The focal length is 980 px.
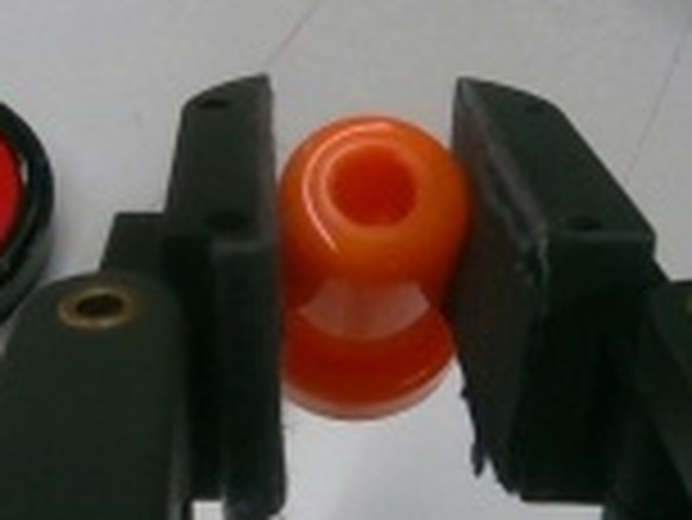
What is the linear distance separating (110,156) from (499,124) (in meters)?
0.134

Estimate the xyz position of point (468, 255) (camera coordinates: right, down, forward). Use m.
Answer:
(0.012, 0.000, 0.101)

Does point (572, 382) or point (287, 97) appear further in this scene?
point (287, 97)

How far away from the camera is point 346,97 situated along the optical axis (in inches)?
9.52

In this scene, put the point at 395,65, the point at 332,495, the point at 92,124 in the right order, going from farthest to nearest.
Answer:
1. the point at 395,65
2. the point at 92,124
3. the point at 332,495

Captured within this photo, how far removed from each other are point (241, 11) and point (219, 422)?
0.188m

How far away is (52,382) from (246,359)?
19 millimetres

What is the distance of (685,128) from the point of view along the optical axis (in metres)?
0.258

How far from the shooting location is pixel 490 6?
10.81 inches

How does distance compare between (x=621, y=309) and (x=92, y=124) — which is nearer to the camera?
(x=621, y=309)

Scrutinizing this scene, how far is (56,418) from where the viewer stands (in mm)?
63

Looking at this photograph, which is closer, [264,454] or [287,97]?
[264,454]

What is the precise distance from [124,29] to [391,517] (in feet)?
0.451

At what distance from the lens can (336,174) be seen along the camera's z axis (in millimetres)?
101

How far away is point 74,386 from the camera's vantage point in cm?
6.7

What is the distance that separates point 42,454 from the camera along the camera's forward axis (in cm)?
6.0

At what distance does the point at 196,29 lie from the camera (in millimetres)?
246

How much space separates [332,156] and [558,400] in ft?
0.111

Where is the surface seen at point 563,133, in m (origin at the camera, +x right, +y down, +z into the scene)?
(0.022, -0.013, 0.100)

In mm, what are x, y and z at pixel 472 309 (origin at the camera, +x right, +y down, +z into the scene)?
(12, 5, 98)

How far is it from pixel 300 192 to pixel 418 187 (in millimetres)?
12

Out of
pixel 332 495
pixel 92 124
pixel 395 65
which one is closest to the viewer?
pixel 332 495

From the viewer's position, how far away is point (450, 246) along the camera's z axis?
0.330ft
